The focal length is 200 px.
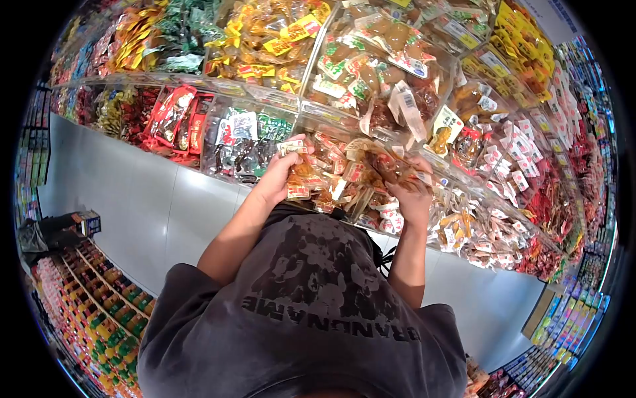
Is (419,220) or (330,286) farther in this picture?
(419,220)

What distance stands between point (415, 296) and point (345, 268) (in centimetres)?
20.5

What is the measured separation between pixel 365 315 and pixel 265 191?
288 millimetres

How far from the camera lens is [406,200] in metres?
0.340

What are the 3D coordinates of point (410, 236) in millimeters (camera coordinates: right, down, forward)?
(173, 72, 368)

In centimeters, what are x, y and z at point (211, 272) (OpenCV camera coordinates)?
(-20.7, 13.6, 32.0)

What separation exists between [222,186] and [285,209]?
201.8 centimetres

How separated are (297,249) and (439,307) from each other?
305mm

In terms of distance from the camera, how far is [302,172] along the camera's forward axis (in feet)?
1.363

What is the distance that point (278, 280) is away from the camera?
0.254 meters

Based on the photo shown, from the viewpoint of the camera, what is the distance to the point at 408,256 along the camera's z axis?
372 millimetres

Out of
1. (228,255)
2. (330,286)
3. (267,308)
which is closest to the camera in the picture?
(267,308)

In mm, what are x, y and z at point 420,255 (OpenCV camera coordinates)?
(202, 114, 370)

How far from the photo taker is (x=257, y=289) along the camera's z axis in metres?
0.224

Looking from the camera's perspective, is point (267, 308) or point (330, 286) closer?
point (267, 308)

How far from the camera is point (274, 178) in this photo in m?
0.388

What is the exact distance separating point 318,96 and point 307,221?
0.266m

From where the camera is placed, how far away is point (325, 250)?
351 millimetres

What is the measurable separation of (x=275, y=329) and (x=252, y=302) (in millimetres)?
43

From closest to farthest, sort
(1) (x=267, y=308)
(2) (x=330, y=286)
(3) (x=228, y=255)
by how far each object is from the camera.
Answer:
(1) (x=267, y=308) < (2) (x=330, y=286) < (3) (x=228, y=255)

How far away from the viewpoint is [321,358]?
15.6cm

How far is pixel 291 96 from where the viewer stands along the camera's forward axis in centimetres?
37.6
